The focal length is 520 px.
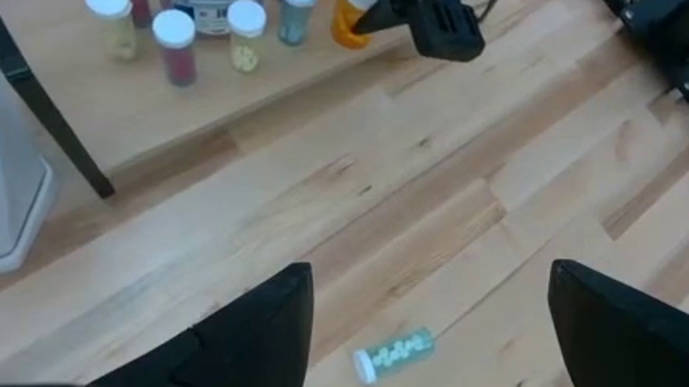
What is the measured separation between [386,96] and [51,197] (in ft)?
0.962

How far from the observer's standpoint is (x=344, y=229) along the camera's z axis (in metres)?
0.449

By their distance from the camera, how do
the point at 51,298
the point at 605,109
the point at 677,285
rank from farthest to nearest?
1. the point at 605,109
2. the point at 677,285
3. the point at 51,298

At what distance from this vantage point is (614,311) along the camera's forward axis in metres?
0.077

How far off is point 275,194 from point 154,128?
10.9 centimetres

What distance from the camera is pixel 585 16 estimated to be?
0.595 meters

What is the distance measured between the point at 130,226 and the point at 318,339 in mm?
172

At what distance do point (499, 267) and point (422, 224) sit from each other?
3.24 inches

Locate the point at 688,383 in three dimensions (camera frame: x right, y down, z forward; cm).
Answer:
(4.2, 2.3, 6.0)

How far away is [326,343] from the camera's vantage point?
0.416 meters

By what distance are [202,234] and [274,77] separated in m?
0.139

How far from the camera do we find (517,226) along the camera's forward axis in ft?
1.590

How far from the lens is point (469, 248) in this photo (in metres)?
0.467

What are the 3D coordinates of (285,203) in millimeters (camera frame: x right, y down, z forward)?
(-49, 9, 446)

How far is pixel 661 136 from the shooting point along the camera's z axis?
0.559m

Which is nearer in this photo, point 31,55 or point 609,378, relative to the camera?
point 609,378

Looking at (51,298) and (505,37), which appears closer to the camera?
(51,298)

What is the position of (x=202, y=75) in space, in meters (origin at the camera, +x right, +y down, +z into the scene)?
(-0.111, -0.093, 0.417)

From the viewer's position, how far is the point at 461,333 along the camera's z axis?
0.440 meters

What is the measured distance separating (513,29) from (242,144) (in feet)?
1.079

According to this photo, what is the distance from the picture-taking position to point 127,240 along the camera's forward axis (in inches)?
16.18

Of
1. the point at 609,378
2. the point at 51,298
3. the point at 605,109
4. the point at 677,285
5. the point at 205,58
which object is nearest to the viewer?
the point at 609,378

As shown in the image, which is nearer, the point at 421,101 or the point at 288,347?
the point at 288,347
